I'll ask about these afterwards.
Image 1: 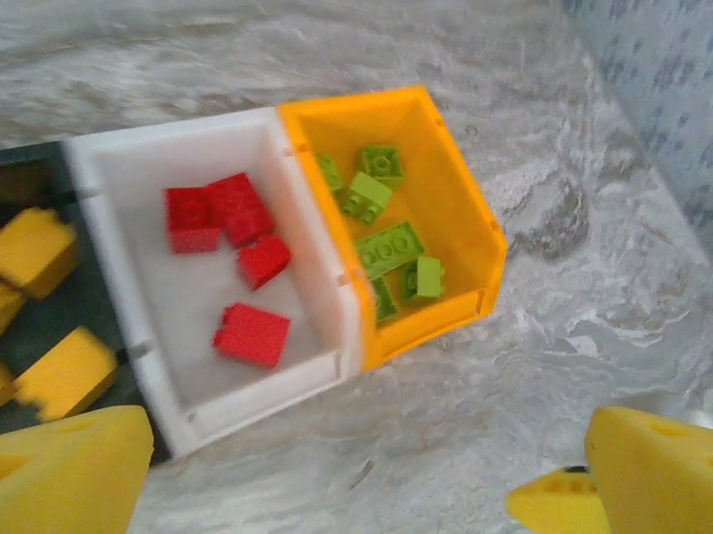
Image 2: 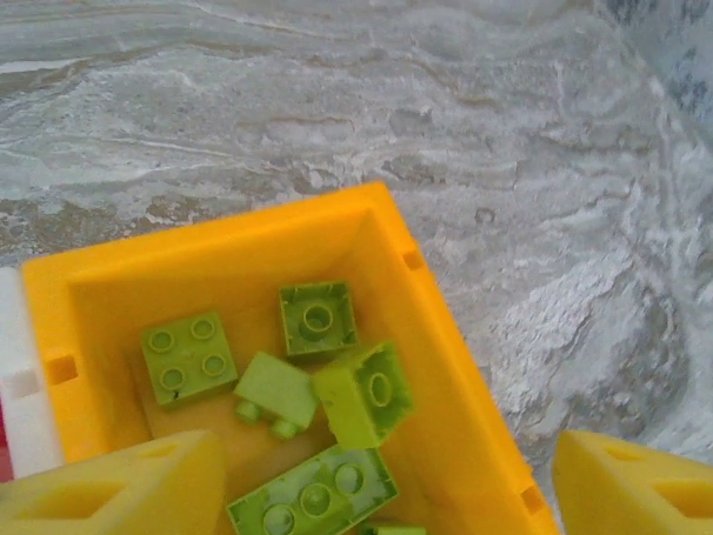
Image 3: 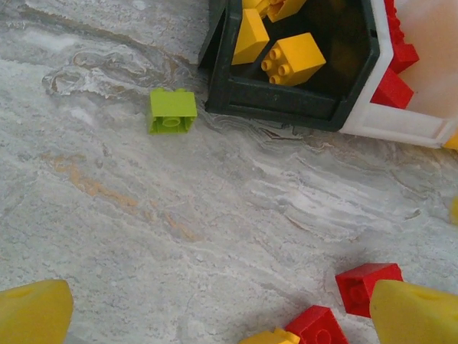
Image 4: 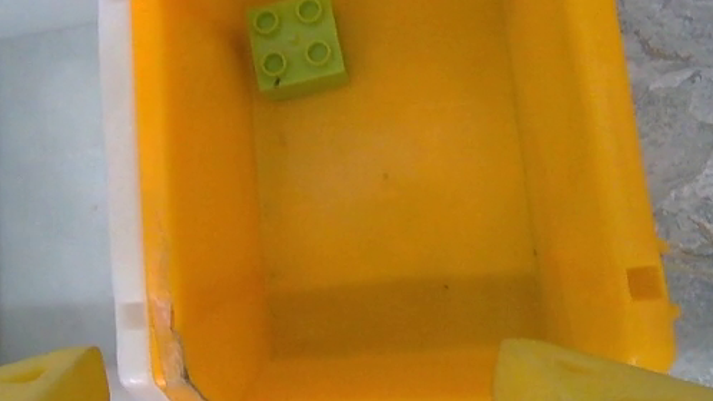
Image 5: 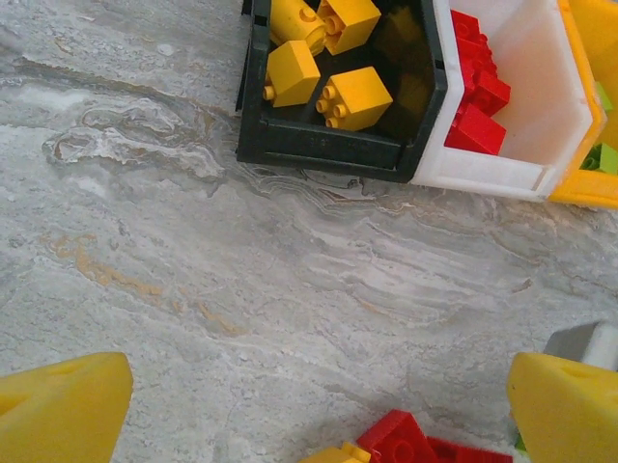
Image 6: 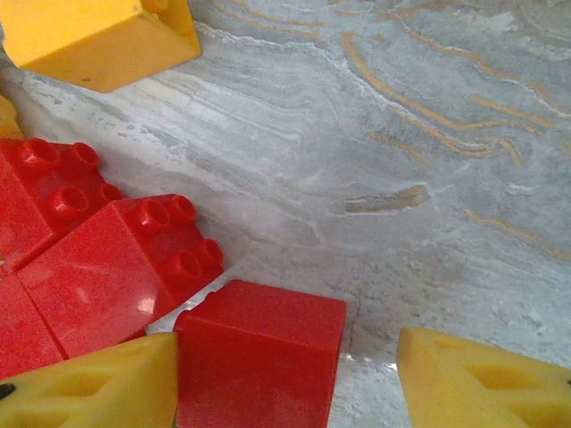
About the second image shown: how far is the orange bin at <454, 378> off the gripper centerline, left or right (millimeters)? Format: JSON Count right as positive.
{"right_mm": 23}
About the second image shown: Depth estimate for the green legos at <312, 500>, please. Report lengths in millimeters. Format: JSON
{"value_mm": 188}
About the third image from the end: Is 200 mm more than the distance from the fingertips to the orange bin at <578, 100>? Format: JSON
{"value": true}
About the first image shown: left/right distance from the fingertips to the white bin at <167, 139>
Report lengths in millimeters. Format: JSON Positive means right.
{"right_mm": -118}
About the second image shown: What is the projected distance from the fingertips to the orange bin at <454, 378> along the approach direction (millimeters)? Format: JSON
{"value_mm": 59}
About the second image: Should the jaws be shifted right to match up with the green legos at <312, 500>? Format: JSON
{"value": false}
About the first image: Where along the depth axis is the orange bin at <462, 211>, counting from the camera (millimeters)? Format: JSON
{"value_mm": 324}
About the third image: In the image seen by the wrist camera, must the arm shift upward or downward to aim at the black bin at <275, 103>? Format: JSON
{"value": "up"}
